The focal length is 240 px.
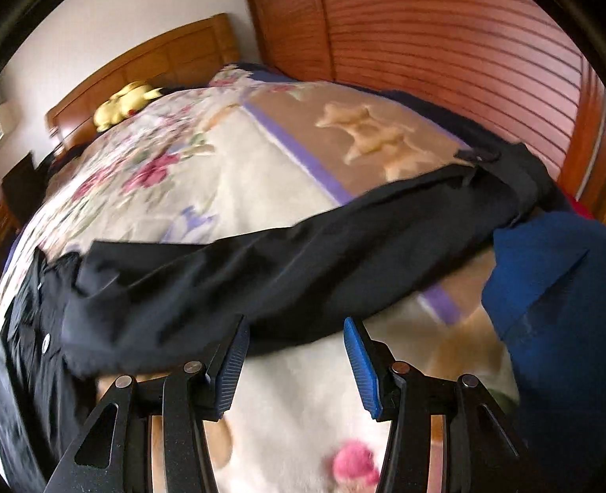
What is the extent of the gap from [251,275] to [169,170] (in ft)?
1.08

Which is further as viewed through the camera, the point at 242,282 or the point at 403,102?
the point at 403,102

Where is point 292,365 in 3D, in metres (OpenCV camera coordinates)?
(-0.007, 0.077, 0.147)

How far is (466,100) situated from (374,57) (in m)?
0.26

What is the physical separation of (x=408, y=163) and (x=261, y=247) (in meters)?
0.16

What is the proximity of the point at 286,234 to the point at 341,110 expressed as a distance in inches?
8.66

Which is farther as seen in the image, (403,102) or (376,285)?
(403,102)

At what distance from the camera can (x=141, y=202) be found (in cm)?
32.4

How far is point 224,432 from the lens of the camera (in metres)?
0.12

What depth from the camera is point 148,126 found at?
0.79m

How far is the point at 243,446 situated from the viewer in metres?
0.11

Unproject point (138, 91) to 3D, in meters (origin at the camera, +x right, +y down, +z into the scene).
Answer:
(-0.872, -0.850, 0.891)

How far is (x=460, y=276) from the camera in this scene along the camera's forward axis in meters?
0.14

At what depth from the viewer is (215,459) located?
0.11 m

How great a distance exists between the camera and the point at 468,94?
283 millimetres

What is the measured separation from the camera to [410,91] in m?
0.41
